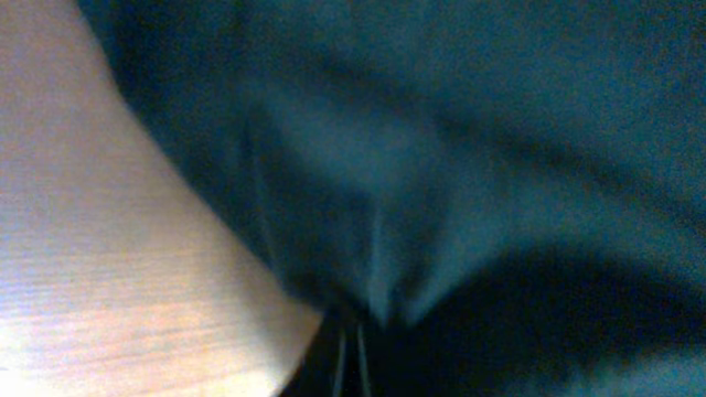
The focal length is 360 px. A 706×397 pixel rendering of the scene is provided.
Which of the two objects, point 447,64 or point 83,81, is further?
point 447,64

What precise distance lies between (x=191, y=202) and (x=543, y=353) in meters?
0.165

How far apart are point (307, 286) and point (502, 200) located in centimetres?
9.0

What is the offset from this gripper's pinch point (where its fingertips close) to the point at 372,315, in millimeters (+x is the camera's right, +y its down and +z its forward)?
(9, 14, 51)

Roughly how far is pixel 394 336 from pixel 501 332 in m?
0.051

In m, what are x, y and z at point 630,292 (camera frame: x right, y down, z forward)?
(0.135, 0.046, 0.171)

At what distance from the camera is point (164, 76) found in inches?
4.47

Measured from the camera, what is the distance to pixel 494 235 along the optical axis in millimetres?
156

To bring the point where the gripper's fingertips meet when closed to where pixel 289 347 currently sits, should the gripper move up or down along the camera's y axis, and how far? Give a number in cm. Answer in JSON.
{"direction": "down", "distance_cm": 2.3}

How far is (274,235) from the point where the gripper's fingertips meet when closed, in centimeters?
5.0

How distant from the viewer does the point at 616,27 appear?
157 mm

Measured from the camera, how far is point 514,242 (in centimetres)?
15.9

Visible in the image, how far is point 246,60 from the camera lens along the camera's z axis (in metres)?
0.120

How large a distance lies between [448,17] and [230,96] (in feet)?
0.287

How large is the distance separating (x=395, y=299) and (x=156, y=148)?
10.6cm

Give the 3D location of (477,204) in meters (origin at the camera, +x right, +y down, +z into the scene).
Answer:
(0.054, 0.003, 0.152)

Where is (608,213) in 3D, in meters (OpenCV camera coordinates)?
(0.121, 0.008, 0.166)

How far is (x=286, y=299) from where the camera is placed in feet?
0.438

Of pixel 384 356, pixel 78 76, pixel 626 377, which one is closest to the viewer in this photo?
pixel 384 356

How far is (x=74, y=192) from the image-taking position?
110 mm

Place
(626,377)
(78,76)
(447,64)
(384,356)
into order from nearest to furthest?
(384,356) < (78,76) < (447,64) < (626,377)

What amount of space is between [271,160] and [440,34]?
8.1 cm

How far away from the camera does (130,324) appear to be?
0.120 meters

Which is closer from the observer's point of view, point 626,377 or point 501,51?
point 501,51

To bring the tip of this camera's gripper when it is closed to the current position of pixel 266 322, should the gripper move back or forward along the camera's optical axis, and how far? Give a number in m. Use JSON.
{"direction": "forward", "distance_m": 0.038}

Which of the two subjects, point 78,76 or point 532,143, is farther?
point 532,143

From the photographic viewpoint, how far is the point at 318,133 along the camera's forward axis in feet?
0.432
